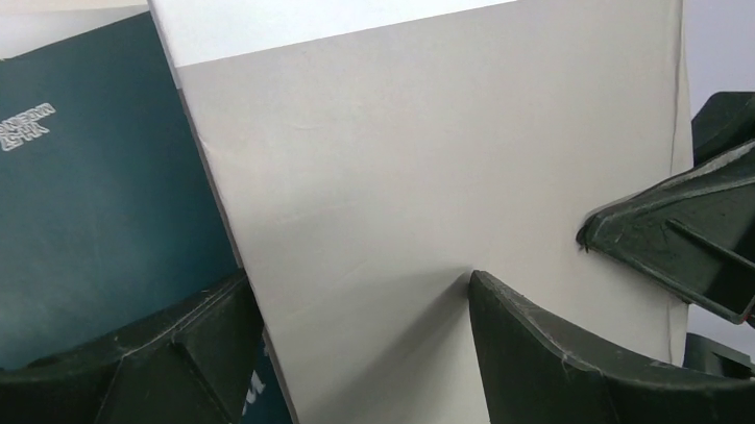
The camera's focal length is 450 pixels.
(1) If paper is unrolled rightward across the image from beyond both, which of the teal book @ <80, 239> or the thick white book @ <431, 108> vanishes under it second?
Solution: The thick white book
(2) To swap the thick white book @ <431, 108> and the teal book @ <80, 239>, which way should someone at the camera slide the teal book @ <80, 239>, right or left?
Solution: Right
